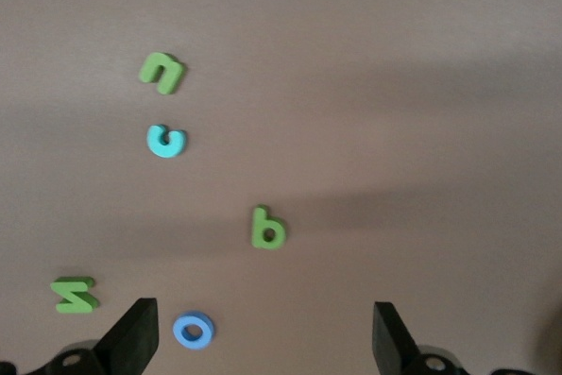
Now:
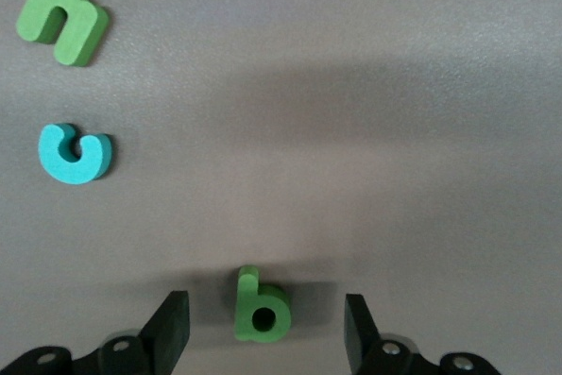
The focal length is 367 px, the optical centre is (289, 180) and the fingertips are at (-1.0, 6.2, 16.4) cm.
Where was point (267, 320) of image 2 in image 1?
[272, 236]
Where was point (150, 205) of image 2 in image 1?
[206, 169]
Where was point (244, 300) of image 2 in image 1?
[258, 223]
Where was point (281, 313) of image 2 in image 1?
[279, 231]
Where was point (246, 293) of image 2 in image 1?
[259, 219]
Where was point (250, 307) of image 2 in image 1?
[261, 227]
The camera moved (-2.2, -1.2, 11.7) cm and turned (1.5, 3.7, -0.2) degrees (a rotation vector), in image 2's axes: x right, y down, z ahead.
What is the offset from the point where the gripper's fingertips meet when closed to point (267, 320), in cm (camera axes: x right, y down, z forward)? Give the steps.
Match in image 1: (272, 236)
Lens distortion: small
With the camera's turn undone = (272, 236) rotated by (-1.5, -3.7, 0.2) degrees = (248, 246)
Shift in y = 246 − 320 = -74 px
Pixels from centre = 246 − 180 = 66 px
Depth = (focal length × move down − pixels from centre × move ahead) ÷ shift = (367 × (-1.2) − 66 × 11.7) ÷ (-74) = (-440.4 − 772.2) ÷ (-74) = -1212.6 ÷ (-74) = 16.4 cm
Right of the camera = (x − centre x) × depth ÷ focal length = (267 − 289) × 16.4 ÷ 367 = -1.0 cm
Down from the camera = (y − centre y) × depth ÷ focal length = (320 − 180) × 16.4 ÷ 367 = 6.3 cm
Offset = (right, down, depth) − fingertips = (-1.0, 6.3, 16.4) − (-1.0, 6.2, 16.4) = (0.0, 0.1, 0.0) cm
Between the fingers? yes
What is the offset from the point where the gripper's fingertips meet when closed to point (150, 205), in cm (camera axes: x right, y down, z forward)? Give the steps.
Match in image 1: (206, 169)
Lens distortion: small
With the camera's turn undone = (206, 169) rotated by (-1.5, -3.7, 0.2) degrees = (181, 178)
Shift in x = 181 − 150 = 31 px
Pixels from centre = 181 − 289 = -108 px
Depth = (focal length × move right − pixels from centre × move ahead) ÷ shift = (367 × (-2.2) − (-108) × 11.7) ÷ 31 = (-807.4 − (-1263.6)) ÷ 31 = 456.2 ÷ 31 = 14.7 cm
Right of the camera = (x − centre x) × depth ÷ focal length = (150 − 289) × 14.7 ÷ 367 = -5.6 cm
Down from the camera = (y − centre y) × depth ÷ focal length = (205 − 180) × 14.7 ÷ 367 = 1.0 cm
Offset = (right, down, depth) − fingertips = (-5.6, 1.0, 14.7) − (-1.0, 6.2, 16.4) = (-4.6, -5.2, -1.7) cm
Between the fingers? no
